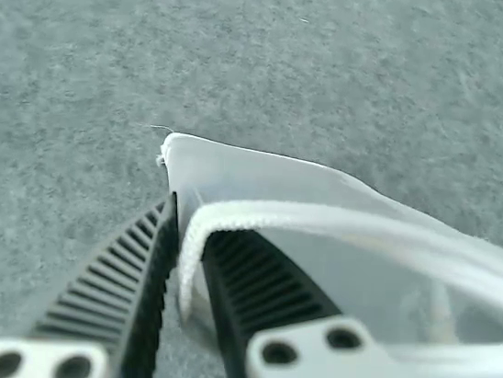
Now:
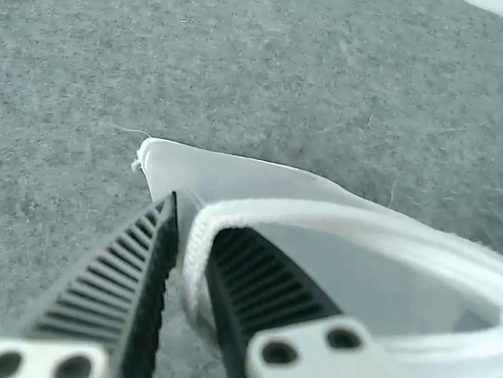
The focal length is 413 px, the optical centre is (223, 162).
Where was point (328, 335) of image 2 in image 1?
on the gripper
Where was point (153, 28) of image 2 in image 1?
[272, 22]
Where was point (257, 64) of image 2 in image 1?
[368, 78]
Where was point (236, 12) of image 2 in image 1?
[356, 20]
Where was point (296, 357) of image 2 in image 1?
on the gripper
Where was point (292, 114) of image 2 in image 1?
[395, 136]
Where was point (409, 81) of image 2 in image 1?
out of view
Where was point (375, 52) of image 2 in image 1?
[494, 91]
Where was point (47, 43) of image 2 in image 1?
[169, 17]
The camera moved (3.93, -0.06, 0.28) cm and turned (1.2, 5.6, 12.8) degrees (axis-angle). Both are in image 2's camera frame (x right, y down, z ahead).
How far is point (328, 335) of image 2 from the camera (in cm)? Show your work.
In image 1: it moves with the camera, so can't triangulate
Estimated depth ≈ 7.6 cm
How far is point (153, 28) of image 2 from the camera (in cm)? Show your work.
In image 1: (272, 22)
Lens distortion: small
Without the rotation = (272, 22) rotated by (-1.2, -5.6, -12.8) degrees = (201, 29)
Parallax in x = 201 − 153 = 48 px
Pixels from centre = 201 − 223 = -22 px
Depth = (focal length × move right − pixels from centre × move ahead) / parallax = (413 × 3.93 − (-22) × 0.28) / 48 = (1623.09 − (-6.16)) / 48 = 1629.25 / 48 = 33.9 cm
